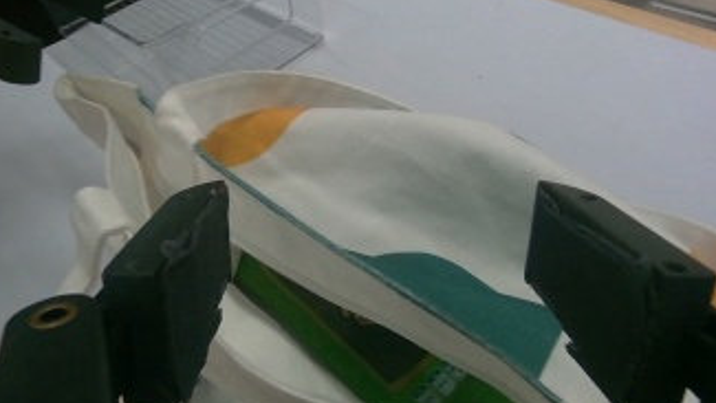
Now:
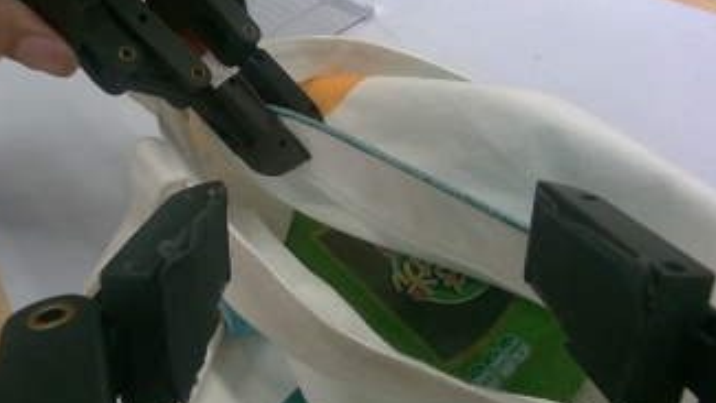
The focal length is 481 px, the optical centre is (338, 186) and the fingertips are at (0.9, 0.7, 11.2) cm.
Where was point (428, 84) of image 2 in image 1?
[365, 115]
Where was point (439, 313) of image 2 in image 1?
[385, 336]
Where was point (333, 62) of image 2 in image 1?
[282, 95]
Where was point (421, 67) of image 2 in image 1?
[364, 98]
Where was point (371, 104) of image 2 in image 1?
[311, 136]
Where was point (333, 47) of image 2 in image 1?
[281, 80]
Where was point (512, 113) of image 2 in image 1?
[442, 140]
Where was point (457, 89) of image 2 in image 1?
[391, 119]
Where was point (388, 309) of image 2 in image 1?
[335, 335]
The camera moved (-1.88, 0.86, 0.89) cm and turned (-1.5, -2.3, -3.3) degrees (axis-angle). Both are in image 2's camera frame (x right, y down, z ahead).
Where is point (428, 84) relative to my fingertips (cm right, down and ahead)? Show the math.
Match in image 1: (365, 115)
Lens distortion: small
Corrected for the turn = (365, 115) rotated by (1.5, 2.3, 3.3) degrees = (389, 104)
Disparity in x = 389 - 428 = -39 px
Pixels from centre = 389 - 338 = 51 px
Depth = (focal length · move right - pixels from centre · move ahead) / disparity = (481 · (-1.88) - 51 · 0.89) / (-39) = (-904.28 - 45.39) / (-39) = -949.67 / (-39) = 24.4 cm
Right of the camera = (x - centre x) · depth / focal length = (428 - 338) · 24.4 / 481 = 4.6 cm
Down from the camera = (y - centre y) · depth / focal length = (84 - 186) · 24.4 / 481 = -5.2 cm
Offset = (right, down, depth) - fingertips = (4.6, -5.2, 24.4) - (0.9, 0.7, 11.2) = (3.7, -5.9, 13.2) cm
Between the fingers? no
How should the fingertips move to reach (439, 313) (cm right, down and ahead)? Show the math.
Match in image 1: (385, 336)
Lens distortion: small
Corrected for the turn = (385, 336) rotated by (1.5, 2.3, 3.3) degrees = (396, 326)
Disparity in x = 396 - 439 = -43 px
Pixels from centre = 396 - 338 = 58 px
Depth = (focal length · move right - pixels from centre · move ahead) / disparity = (481 · (-1.88) - 58 · 0.89) / (-43) = (-904.28 - 51.62) / (-43) = -955.9 / (-43) = 22.2 cm
Right of the camera = (x - centre x) · depth / focal length = (439 - 338) · 22.2 / 481 = 4.7 cm
Down from the camera = (y - centre y) · depth / focal length = (313 - 186) · 22.2 / 481 = 5.9 cm
Offset = (right, down, depth) - fingertips = (4.7, 5.9, 22.2) - (0.9, 0.7, 11.2) = (3.8, 5.2, 11.0) cm
Between the fingers? no
